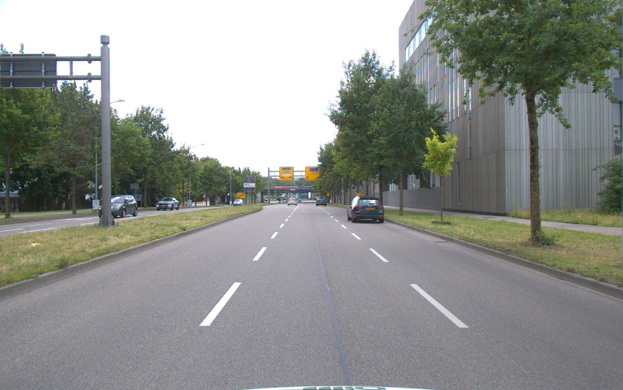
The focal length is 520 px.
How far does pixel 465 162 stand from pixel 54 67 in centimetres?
3178

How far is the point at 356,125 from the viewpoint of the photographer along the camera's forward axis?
45.0m

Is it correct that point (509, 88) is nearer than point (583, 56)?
No

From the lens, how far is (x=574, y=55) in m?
12.2

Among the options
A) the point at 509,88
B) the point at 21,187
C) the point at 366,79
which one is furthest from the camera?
the point at 21,187

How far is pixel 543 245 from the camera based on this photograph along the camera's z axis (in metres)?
13.6

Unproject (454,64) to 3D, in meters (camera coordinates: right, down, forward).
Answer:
(3.98, -3.51, 15.11)

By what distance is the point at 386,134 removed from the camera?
33.9m

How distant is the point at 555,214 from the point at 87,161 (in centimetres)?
3680

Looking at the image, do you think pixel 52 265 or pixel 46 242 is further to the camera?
pixel 46 242

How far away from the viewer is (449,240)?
17.6m

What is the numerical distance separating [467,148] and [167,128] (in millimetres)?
38228

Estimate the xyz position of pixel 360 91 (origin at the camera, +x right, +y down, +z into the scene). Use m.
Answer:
(3.56, -7.71, 42.31)

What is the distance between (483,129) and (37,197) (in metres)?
52.3

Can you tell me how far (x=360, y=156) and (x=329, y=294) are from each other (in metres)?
34.0

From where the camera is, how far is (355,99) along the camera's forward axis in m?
41.7

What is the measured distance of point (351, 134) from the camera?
136 ft

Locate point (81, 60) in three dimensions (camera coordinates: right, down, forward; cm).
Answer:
(-907, -481, 2022)

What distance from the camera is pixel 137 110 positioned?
208 feet

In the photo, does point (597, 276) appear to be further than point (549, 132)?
No

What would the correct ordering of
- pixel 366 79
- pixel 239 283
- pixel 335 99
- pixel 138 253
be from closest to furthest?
pixel 239 283 → pixel 138 253 → pixel 335 99 → pixel 366 79

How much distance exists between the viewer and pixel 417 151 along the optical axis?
34.3 m

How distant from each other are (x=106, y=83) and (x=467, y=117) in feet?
98.5
